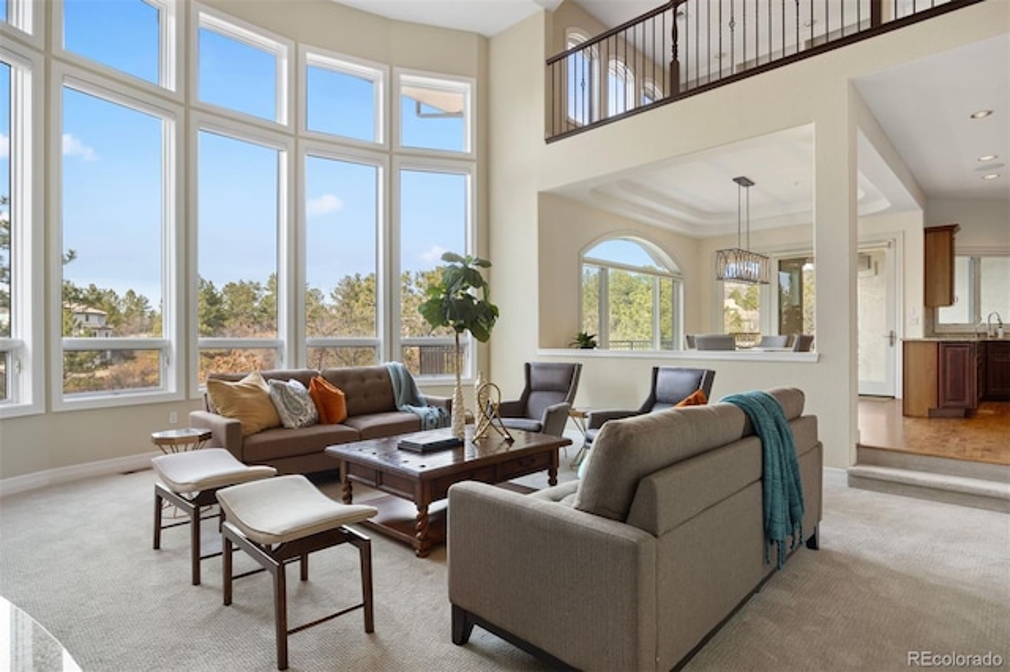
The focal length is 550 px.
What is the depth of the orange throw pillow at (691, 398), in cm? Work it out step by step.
Edges: (677, 406), (704, 390)
Physical span ≈ 18.5 cm
Span in the image = √((704 - 677)² + (406 - 390)²) = 31 px
Depth = focal length · physical span / span in the image = 550 · 18.5 / 31 = 328.2 cm
